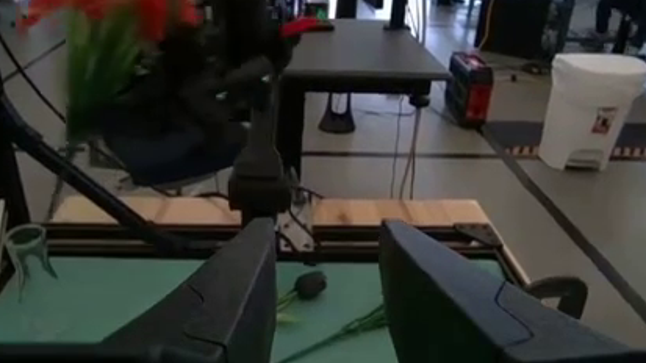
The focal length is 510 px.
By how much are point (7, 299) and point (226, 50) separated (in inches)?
18.59

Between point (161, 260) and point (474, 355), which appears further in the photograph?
point (161, 260)

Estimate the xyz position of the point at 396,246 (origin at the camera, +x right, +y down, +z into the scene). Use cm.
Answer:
(1.3, 1.2, 9.5)

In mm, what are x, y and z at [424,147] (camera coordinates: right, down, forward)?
(606, -206, 3132)

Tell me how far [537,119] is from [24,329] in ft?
11.650

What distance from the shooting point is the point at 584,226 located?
2.509 meters

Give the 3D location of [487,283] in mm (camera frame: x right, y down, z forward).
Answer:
(24, 15, 78)

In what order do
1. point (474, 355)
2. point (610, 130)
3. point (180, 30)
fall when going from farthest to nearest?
1. point (610, 130)
2. point (180, 30)
3. point (474, 355)

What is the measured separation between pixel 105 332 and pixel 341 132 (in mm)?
2718

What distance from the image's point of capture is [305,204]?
894mm

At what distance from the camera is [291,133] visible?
142.4 cm

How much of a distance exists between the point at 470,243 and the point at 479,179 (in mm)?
2103

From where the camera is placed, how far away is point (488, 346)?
6.5 cm

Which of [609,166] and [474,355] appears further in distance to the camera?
[609,166]

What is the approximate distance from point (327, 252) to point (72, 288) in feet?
1.205

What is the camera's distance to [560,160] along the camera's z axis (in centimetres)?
300.5

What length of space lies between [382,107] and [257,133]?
2995 mm

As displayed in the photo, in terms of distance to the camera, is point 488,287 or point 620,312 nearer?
point 488,287

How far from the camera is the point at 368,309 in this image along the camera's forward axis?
2.291 ft

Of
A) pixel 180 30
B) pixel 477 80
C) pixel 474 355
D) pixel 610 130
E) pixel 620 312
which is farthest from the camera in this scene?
pixel 477 80

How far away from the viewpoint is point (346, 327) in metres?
0.665

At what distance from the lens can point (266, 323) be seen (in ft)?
0.313

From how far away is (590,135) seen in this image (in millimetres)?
2896
